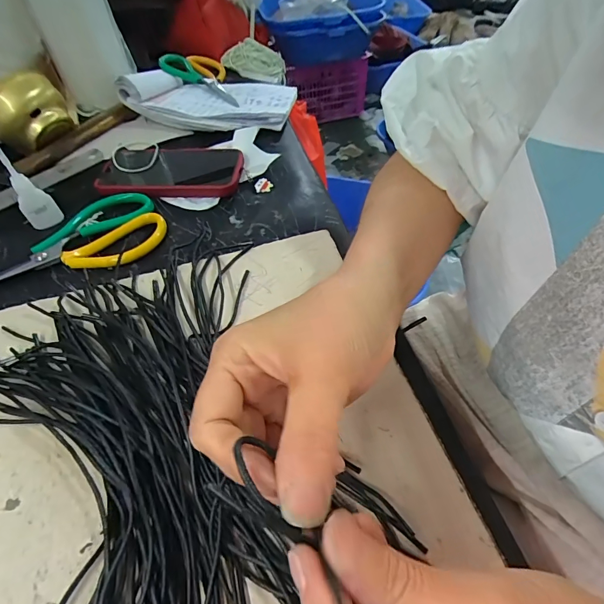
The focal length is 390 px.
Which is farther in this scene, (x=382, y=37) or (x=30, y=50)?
(x=382, y=37)

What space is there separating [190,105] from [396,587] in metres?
0.592

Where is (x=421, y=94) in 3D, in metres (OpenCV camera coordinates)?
(0.095, -0.165, 0.305)

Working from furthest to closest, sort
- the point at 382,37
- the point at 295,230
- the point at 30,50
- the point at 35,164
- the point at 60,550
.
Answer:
the point at 382,37
the point at 30,50
the point at 35,164
the point at 295,230
the point at 60,550

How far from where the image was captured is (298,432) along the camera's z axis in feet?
0.462

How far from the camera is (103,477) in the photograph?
0.734ft

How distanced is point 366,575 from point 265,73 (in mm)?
721

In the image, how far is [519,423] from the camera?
302 millimetres

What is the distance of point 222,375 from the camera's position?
0.163 m

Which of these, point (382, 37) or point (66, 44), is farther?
point (382, 37)

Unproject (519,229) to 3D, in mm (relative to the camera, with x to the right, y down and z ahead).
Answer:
(131, -44, 232)

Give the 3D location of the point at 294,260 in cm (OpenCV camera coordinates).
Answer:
(-0.7, -3.7, 34.3)

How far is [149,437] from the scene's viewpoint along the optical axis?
0.241 metres

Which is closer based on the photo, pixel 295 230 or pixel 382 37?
pixel 295 230

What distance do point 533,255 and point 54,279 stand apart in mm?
411

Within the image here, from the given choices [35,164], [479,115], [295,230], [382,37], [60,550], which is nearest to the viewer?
[60,550]

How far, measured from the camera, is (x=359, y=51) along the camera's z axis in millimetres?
1996

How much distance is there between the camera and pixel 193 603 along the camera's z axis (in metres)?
0.192

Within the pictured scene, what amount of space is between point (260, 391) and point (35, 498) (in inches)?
6.75

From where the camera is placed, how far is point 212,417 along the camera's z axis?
0.154m

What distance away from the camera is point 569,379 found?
236 mm

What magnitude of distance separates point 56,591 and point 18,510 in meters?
0.054

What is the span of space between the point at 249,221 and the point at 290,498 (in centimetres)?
32.0
